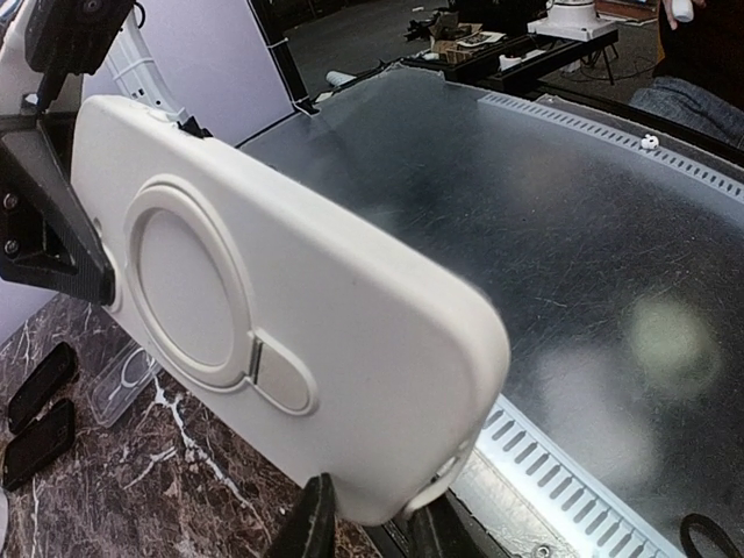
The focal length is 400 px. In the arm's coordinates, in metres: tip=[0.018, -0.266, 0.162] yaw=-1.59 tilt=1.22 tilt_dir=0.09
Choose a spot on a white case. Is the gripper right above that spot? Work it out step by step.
White case: pixel (373, 380)
Going straight down, the gripper lands at: (372, 491)
Error right in the picture ≈ 0.012 m
Error up in the picture ≈ 0.009 m
Picture right, in the arm's axes = (cos(yaw), sin(yaw)) = (cos(-1.59), sin(-1.59)) = (-0.019, -1.000)
Picture up, in the arm's axes = (-sin(yaw), cos(yaw)) = (1.000, -0.019)
Move = error right × picture right + error up × picture up = 0.012 × (-0.019, -1.000) + 0.009 × (1.000, -0.019) = (0.009, -0.012) m
Goal = tip + move = (0.018, -0.266) + (0.009, -0.012) = (0.027, -0.278) m
Length of the move = √(0.009² + (-0.012)²) = 0.015 m
Lined up (within 0.02 m)? 0.015 < 0.02, so yes
